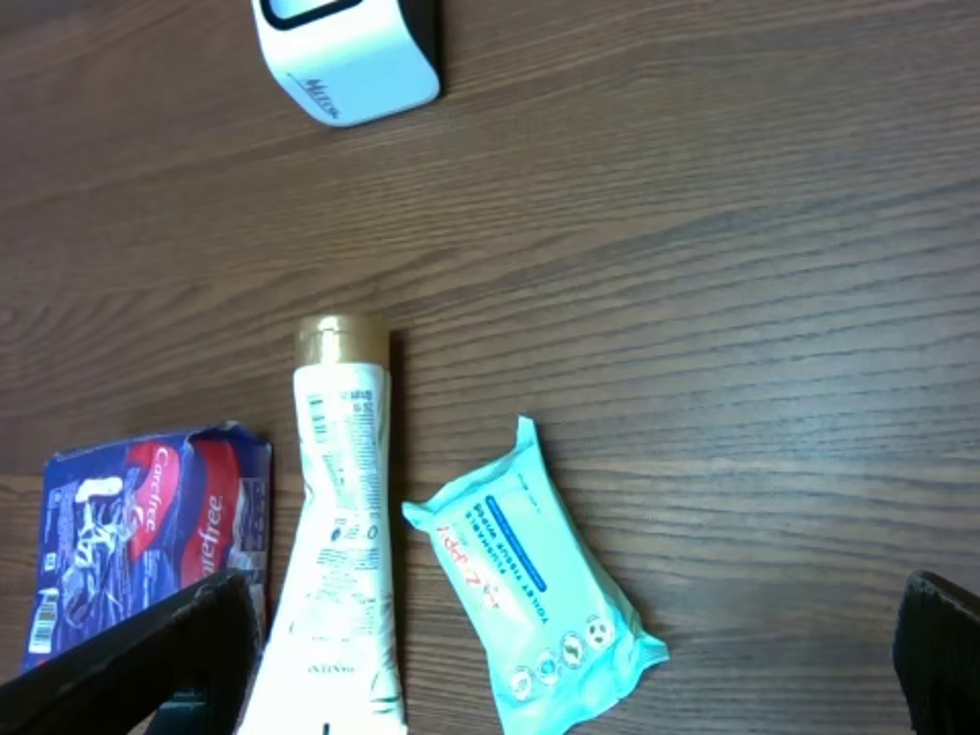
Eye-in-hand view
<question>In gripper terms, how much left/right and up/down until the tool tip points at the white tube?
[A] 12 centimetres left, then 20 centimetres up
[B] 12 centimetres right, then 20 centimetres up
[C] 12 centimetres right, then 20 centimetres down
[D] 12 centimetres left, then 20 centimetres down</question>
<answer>[D] 12 centimetres left, then 20 centimetres down</answer>
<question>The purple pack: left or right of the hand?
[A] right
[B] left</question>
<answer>[B] left</answer>
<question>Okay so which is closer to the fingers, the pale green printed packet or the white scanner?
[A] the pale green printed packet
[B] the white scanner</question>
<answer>[A] the pale green printed packet</answer>
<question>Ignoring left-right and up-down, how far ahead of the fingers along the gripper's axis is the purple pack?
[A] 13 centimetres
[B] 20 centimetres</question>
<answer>[B] 20 centimetres</answer>
